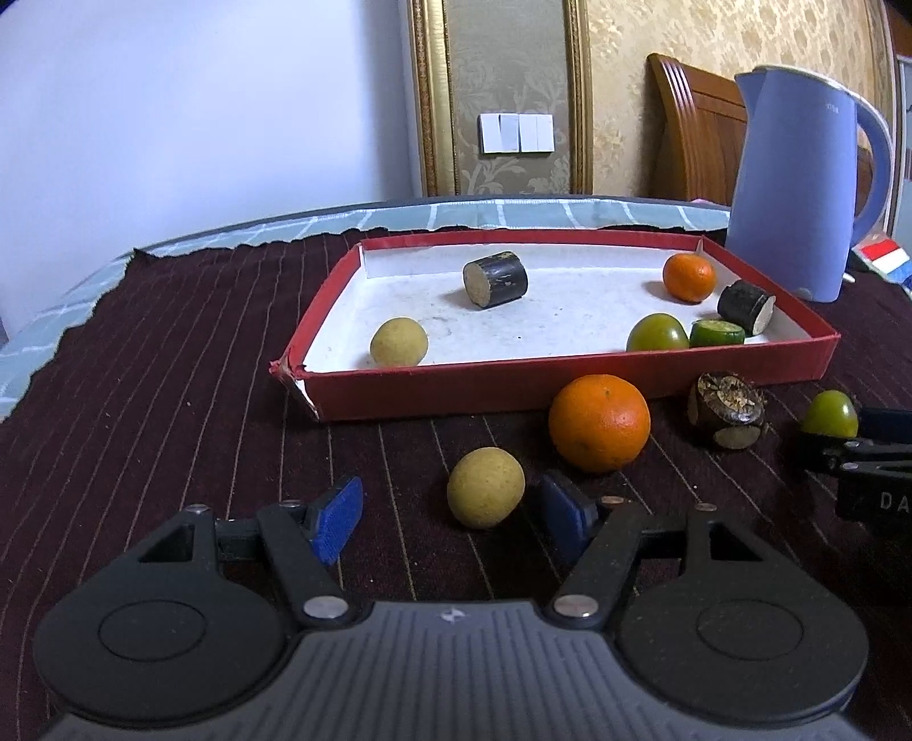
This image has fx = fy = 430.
The pale checked sheet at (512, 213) lies at roughly fifty-two centimetres from the camera.
Going straight from the pale checked sheet to the round yellow fruit at (484, 494) covers forty-six centimetres.
Out of the red tray and the round yellow fruit, closest to the camera is the round yellow fruit.
The span of the round yellow fruit from edge to edge is three centimetres.
